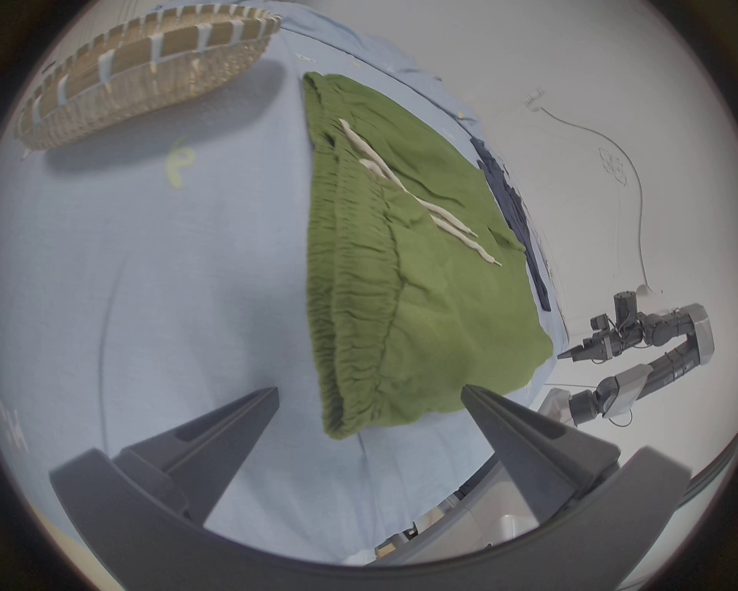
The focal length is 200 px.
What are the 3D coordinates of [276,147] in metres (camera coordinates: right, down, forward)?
(-0.075, -0.119, 0.130)

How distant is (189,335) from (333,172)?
0.413 feet

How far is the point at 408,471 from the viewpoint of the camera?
11.1cm

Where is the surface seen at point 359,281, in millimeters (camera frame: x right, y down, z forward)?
(-4, -6, 87)

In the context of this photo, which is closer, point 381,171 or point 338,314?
point 338,314

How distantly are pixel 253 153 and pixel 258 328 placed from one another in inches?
5.10

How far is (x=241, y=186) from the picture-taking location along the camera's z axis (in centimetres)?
10.8

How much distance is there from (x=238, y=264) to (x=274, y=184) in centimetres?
6.6

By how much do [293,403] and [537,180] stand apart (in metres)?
1.315

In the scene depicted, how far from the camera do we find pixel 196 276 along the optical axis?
8.3 cm

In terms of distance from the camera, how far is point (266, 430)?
0.263ft

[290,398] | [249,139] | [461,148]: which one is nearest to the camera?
[290,398]

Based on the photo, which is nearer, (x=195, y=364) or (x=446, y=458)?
(x=195, y=364)

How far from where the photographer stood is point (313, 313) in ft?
0.319

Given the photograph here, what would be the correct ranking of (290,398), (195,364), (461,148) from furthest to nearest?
1. (461,148)
2. (290,398)
3. (195,364)

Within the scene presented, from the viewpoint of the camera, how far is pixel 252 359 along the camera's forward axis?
88mm

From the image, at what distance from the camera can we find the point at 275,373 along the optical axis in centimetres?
9.2

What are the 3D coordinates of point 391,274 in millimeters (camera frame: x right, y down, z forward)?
(10, -10, 93)

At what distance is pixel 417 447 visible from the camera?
0.123 m

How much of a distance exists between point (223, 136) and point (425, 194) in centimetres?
19.7

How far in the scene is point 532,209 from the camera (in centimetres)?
80.4

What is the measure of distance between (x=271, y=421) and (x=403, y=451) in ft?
0.305

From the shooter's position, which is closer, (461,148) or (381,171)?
(381,171)
